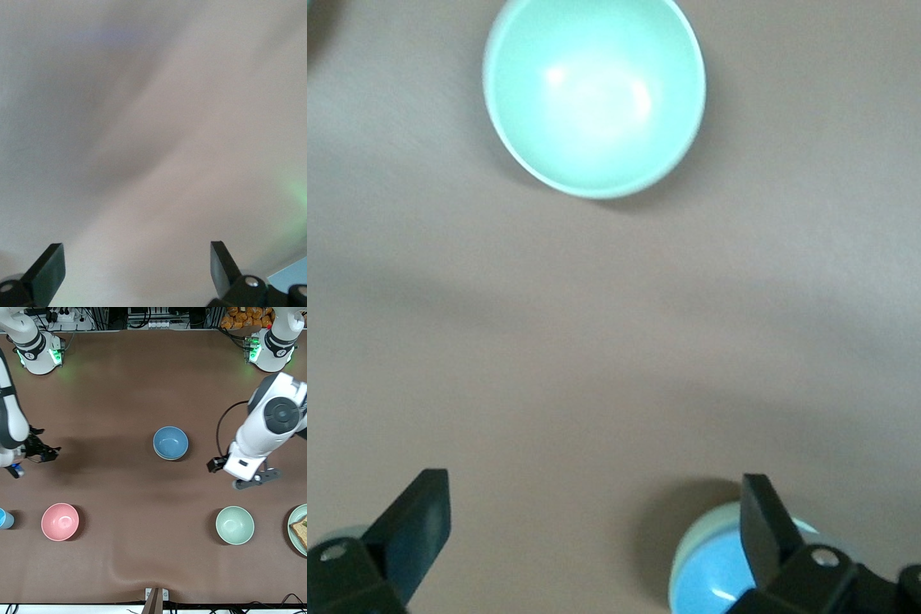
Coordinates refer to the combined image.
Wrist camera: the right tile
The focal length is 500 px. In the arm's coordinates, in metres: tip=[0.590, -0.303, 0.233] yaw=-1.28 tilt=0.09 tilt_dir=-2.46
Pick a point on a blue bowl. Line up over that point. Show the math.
Blue bowl: pixel (725, 585)
Spot straight below the gripper: (604, 342)
Error right in the image ≈ 0.097 m
Error up in the image ≈ -0.206 m
Image right, in the arm's axes = (cos(yaw), sin(yaw)) = (cos(-1.28), sin(-1.28)) = (0.287, -0.958)
Image up, in the arm's axes = (-sin(yaw), cos(yaw)) = (0.958, 0.287)
Move = error right × image right + error up × image up = 0.097 × (0.287, -0.958) + (-0.206) × (0.958, 0.287) = (-0.170, -0.152) m
Target = tip + move = (0.590, -0.303) + (-0.170, -0.152) = (0.420, -0.455) m
Length of the move = √((-0.170)² + (-0.152)²) = 0.228 m
Lined up already (within 0.02 m)? 0.228 ≥ 0.02, so no
